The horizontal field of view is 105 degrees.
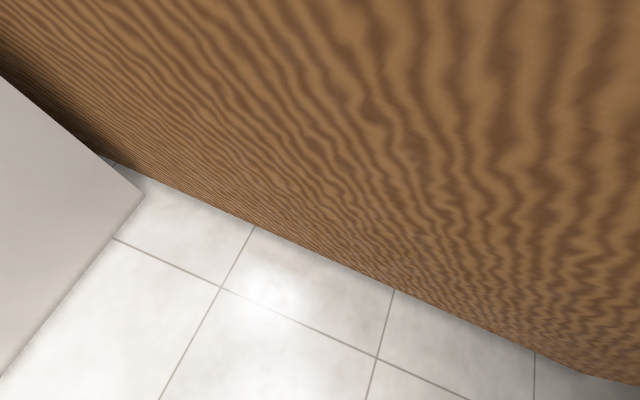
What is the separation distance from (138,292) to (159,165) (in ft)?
1.414

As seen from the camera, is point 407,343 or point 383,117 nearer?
point 383,117

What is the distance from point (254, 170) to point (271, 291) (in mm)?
535

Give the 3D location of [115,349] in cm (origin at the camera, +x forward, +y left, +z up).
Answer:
(76.4, 62.7, -45.9)

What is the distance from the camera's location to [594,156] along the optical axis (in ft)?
0.739

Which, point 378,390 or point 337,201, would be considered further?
point 378,390

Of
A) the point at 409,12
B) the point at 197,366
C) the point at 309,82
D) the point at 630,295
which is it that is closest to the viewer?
the point at 409,12

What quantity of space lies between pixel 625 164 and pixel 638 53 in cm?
11.1

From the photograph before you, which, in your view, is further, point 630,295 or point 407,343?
point 407,343

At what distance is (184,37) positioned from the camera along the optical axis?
0.962ft

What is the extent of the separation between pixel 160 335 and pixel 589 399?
1565mm

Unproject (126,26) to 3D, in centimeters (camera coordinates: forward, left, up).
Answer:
(31.5, 24.5, 21.9)

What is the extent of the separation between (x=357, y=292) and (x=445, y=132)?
802mm

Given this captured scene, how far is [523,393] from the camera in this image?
0.909 meters

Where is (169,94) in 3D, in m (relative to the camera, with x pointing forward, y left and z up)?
(0.411, 0.248, 0.174)

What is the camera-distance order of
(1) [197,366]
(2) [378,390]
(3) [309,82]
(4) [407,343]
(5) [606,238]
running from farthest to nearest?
(4) [407,343], (2) [378,390], (1) [197,366], (5) [606,238], (3) [309,82]

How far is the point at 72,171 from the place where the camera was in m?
0.642

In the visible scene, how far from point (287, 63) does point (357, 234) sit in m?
0.446

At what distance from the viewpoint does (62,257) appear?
721mm

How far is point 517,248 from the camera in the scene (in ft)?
1.313

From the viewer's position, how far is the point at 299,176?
18.89 inches

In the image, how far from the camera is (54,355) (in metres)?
0.736

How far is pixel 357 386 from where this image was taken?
83.2cm
